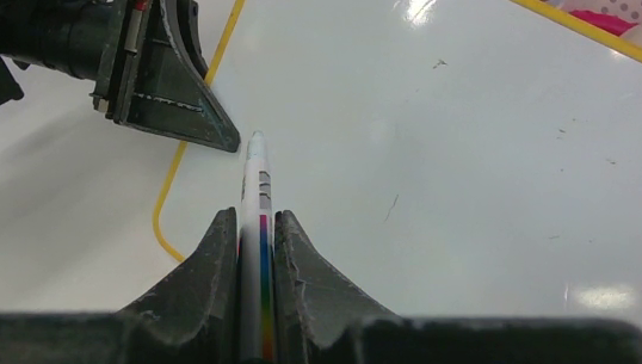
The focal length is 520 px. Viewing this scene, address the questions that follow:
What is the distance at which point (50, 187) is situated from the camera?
44.7 cm

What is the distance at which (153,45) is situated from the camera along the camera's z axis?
1.085 feet

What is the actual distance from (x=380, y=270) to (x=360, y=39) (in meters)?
0.141

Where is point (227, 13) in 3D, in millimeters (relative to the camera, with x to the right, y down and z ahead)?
(-111, -199, 592)

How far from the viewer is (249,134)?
1.151 feet

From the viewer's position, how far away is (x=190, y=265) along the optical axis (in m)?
0.099

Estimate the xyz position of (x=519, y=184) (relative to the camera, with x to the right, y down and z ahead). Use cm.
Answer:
(10.4, 0.1, 28.6)

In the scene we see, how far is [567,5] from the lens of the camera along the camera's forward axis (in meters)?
0.583

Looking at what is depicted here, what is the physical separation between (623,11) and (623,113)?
0.409m

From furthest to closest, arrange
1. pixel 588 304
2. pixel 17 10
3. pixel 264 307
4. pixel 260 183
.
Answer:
pixel 17 10 → pixel 588 304 → pixel 260 183 → pixel 264 307

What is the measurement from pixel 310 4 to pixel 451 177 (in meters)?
0.133

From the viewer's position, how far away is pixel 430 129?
0.299m

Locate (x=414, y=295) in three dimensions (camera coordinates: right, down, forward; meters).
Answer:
(0.056, 0.068, 0.323)

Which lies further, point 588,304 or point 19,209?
point 19,209

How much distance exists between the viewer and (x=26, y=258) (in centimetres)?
41.1

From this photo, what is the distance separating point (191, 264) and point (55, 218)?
1.290 feet

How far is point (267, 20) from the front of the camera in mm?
327

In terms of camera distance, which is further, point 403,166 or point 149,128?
point 149,128

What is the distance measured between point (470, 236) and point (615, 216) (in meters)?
0.070

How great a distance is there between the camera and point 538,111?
0.274 metres

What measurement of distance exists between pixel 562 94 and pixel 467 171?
6.1 cm

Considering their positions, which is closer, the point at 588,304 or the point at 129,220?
the point at 588,304

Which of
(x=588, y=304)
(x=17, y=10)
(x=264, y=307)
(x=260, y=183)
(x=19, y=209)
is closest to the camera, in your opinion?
(x=264, y=307)
